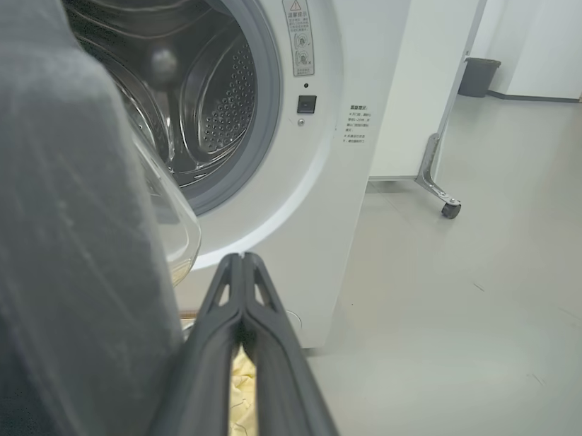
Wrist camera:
1. Point to the dark bin, then give the depth in centimetres.
column 476, row 77, 335 cm
